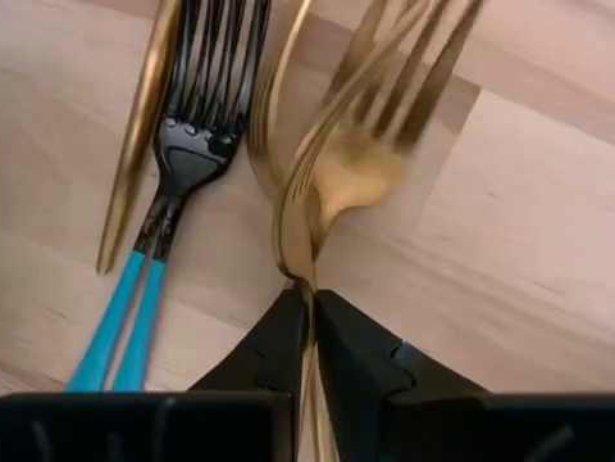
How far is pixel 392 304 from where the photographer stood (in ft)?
0.425

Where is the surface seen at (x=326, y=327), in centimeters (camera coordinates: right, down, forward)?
(0.4, 2.2, 9.5)

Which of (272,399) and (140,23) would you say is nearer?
(272,399)

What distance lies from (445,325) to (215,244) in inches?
2.94

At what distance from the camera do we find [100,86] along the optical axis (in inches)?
4.58

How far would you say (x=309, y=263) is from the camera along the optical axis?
12.1 centimetres

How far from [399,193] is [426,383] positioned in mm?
69

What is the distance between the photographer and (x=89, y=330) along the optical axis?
0.436ft

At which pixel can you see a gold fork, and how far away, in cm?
(361, 141), 11.6 cm

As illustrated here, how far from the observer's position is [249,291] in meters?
0.129

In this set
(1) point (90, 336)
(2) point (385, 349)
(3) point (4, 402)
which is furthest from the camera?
(1) point (90, 336)

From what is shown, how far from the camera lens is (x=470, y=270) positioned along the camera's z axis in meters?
0.127

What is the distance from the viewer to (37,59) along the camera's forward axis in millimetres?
115

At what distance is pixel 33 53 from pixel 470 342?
0.157m

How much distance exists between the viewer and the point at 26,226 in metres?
0.126

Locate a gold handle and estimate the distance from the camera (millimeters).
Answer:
(141, 141), 118 millimeters

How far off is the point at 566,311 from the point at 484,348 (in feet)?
0.085

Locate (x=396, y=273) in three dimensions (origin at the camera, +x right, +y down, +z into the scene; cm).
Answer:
(2.7, 1.3, 12.7)

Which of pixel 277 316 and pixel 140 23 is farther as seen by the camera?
pixel 140 23
